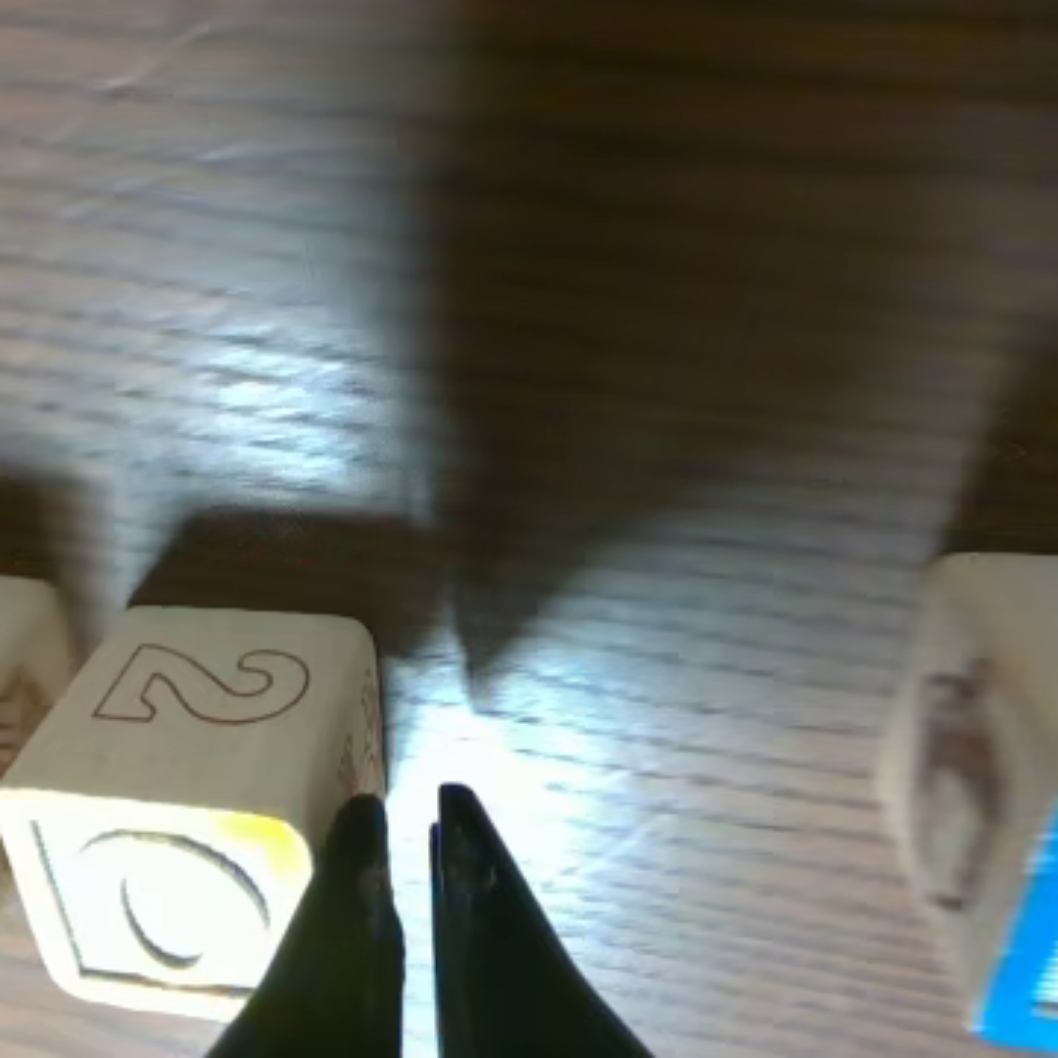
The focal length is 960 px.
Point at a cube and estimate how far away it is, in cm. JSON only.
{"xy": [198, 759], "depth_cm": 8.6}
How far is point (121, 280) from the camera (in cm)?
9.2
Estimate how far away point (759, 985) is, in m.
0.12
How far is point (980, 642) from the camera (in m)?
0.08
